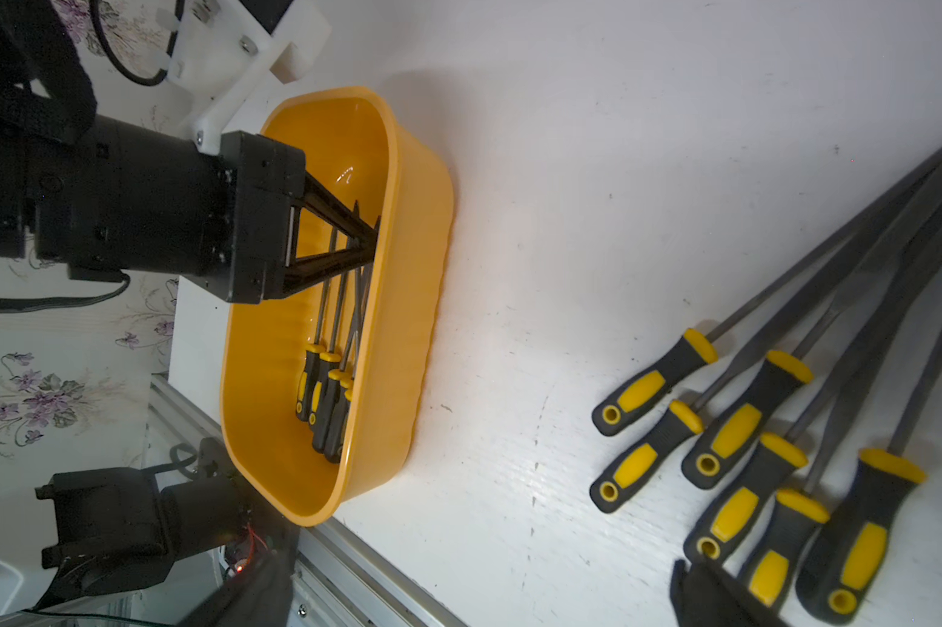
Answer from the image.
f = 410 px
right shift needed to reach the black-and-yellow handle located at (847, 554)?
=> yes
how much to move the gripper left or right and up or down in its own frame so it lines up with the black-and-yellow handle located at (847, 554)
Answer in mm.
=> right: 131 mm and down: 37 mm
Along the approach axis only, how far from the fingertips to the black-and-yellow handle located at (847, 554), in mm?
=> approx. 35 mm
